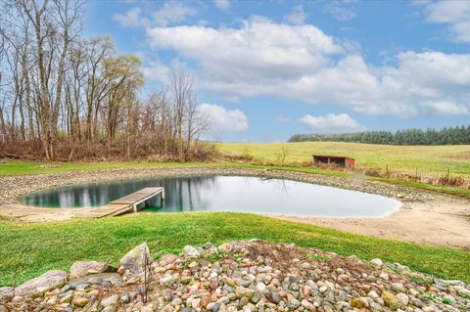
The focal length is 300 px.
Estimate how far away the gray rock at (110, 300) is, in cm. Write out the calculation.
Endpoints: (100, 302), (118, 299)
Real size ≈ 20.5 cm
Size in the image = sqrt((118 - 100)^2 + (302 - 299)^2) = 18 px
Depth = focal length * real size / size in the image = 300 * 20.5 / 18 = 341.7 cm
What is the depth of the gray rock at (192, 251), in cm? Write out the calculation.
Endpoints: (182, 251), (200, 251)
Real size ≈ 28.0 cm
Size in the image = 200 - 182 = 18 px
Depth = focal length * real size / size in the image = 300 * 28.0 / 18 = 466.7 cm
